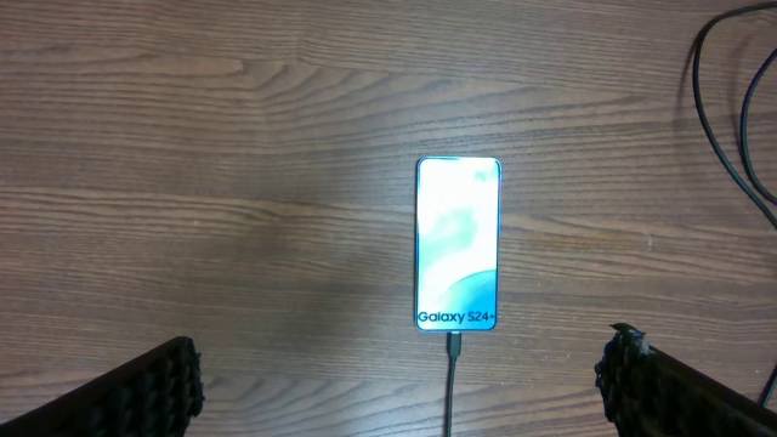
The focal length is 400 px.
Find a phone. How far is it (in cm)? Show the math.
Location: (459, 181)
Opposite edges: (456, 331), (459, 158)
Span in pixels = √((459 − 456)² + (331 − 158)²) = 173 px
Real span ≈ 15.6 cm
Distance from the camera = focal length × real span ÷ span in pixels = 400 × 15.6 ÷ 173 = 36.1 cm
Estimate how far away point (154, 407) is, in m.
0.08
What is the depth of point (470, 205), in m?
0.36
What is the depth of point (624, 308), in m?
0.38
